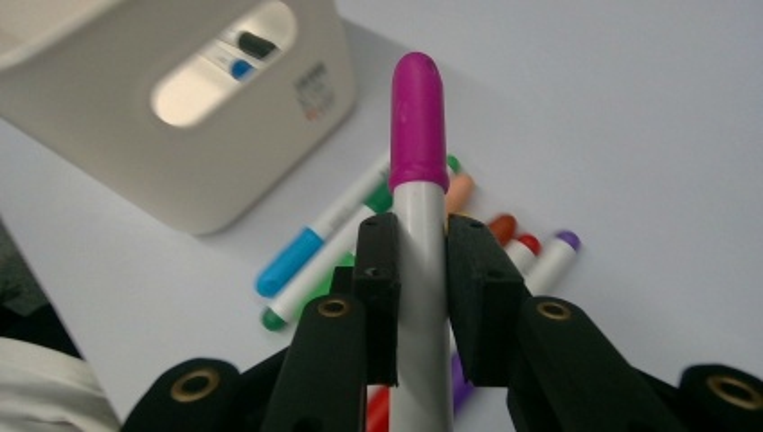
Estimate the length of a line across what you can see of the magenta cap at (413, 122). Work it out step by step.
Physical span: about 1.8 cm
Endpoints: (391, 122), (443, 122)
Span in the image = 443 - 391 = 52 px
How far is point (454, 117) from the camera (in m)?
0.278
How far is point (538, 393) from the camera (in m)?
0.061
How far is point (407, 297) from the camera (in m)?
0.092
